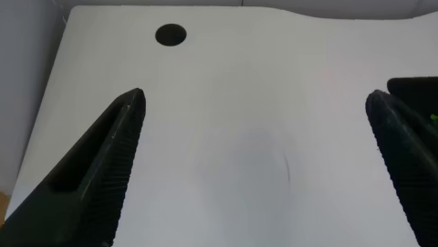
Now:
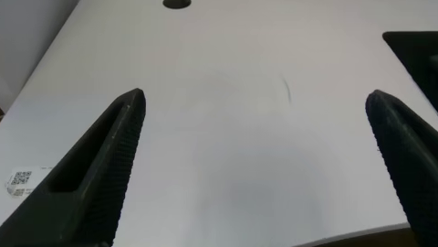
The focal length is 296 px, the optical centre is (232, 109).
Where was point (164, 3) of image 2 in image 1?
[157, 36]
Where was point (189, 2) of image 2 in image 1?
[184, 35]
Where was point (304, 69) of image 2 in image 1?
[304, 135]
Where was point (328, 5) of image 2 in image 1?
[334, 35]
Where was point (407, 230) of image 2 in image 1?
out of view
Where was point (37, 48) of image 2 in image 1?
[29, 111]
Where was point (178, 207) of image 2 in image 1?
out of view
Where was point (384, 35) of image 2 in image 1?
[389, 82]
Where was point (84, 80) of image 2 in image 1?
hidden
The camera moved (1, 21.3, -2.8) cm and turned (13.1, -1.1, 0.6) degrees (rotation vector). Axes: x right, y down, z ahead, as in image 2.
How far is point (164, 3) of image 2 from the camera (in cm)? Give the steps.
Same point in image 1: (157, 36)
Lens distortion: small
With the camera's turn undone = (157, 36) rotated by (-13.1, 1.1, -0.6) degrees = (165, 106)
Shift in y = 106 - 3 = 103 px
Pixels from centre = 106 - 109 = -3 px
Depth = (focal length · move down - pixels from centre · move ahead) / shift = (296 · 21.3 - (-3) · (-2.8)) / 103 = (6304.8 - 8.4) / 103 = 6296.4 / 103 = 61.1 cm
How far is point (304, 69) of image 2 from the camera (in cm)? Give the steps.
Same point in image 1: (304, 135)
Lens distortion: small
With the camera's turn undone = (304, 135) rotated by (-13.1, 1.1, -0.6) degrees = (314, 205)
Shift in y = 205 - 69 = 136 px
Pixels from centre = 205 - 109 = 96 px
Depth = (focal length · move down - pixels from centre · move ahead) / shift = (296 · 21.3 - 96 · (-2.8)) / 136 = (6304.8 - (-268.8)) / 136 = 6573.6 / 136 = 48.3 cm
